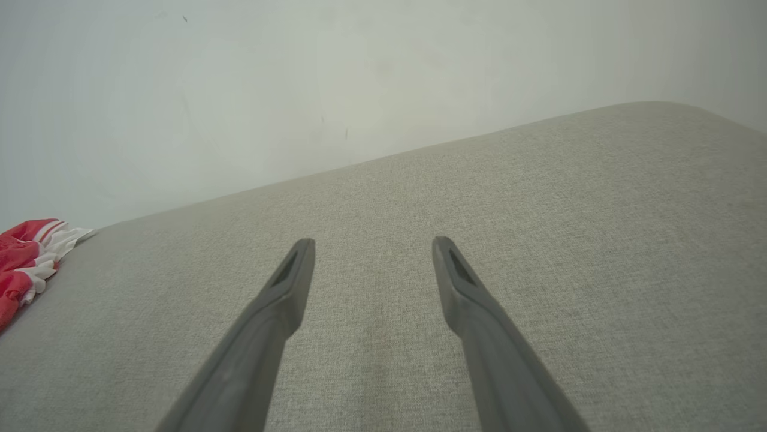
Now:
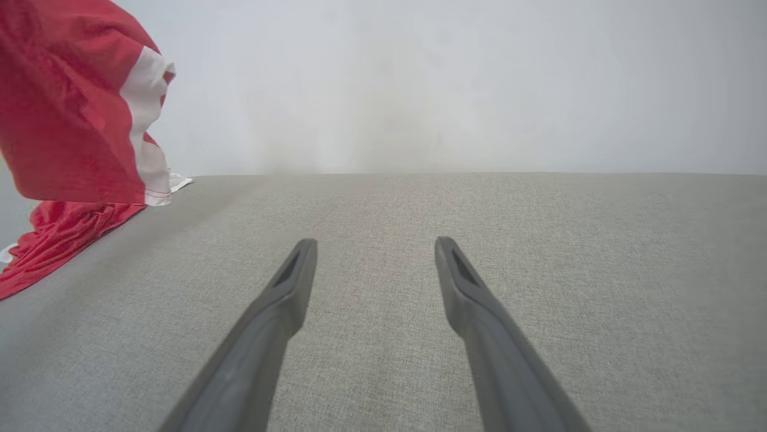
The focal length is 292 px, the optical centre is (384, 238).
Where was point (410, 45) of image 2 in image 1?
[289, 51]
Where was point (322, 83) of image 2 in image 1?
[212, 104]
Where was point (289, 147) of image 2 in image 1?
[198, 176]
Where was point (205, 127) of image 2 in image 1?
[104, 175]
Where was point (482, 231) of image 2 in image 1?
[373, 208]
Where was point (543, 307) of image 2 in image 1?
[425, 261]
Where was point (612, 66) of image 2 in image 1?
[476, 37]
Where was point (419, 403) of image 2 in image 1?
[310, 383]
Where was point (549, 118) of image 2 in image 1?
[436, 96]
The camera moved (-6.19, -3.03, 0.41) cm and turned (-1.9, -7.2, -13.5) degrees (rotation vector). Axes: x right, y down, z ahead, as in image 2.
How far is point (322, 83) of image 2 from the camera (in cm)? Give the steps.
In image 1: (212, 104)
Lens distortion: small
Without the rotation = (212, 104) rotated by (1.9, 7.2, 13.5) degrees = (290, 69)
Shift in x = 290 − 322 = -32 px
Pixels from centre = 290 − 384 = -94 px
Depth = (focal length × move right − pixels from centre × move ahead) ÷ shift = (292 × (-6.19) − (-94) × 0.41) ÷ (-32) = (-1807.48 − (-38.54)) ÷ (-32) = -1768.94 ÷ (-32) = 55.3 cm
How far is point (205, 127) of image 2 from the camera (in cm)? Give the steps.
In image 1: (104, 175)
Lens distortion: too large to triangulate
Depth ≈ 68.1 cm
